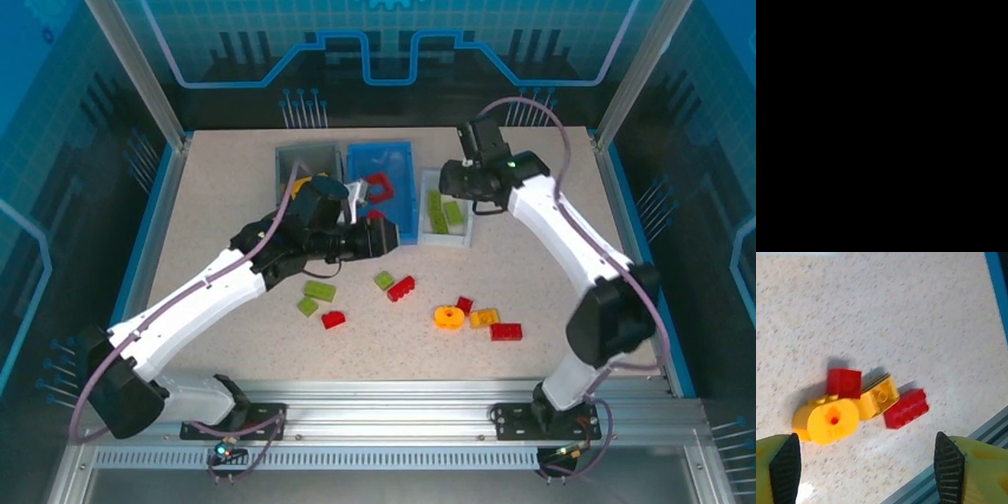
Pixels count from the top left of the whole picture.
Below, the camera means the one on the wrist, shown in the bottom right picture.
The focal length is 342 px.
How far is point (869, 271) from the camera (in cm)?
44.5
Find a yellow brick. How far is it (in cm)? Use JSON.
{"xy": [880, 394], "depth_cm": 39.8}
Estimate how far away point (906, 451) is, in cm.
44.0
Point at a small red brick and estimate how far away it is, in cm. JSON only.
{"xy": [843, 381], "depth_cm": 36.6}
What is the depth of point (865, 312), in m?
0.431
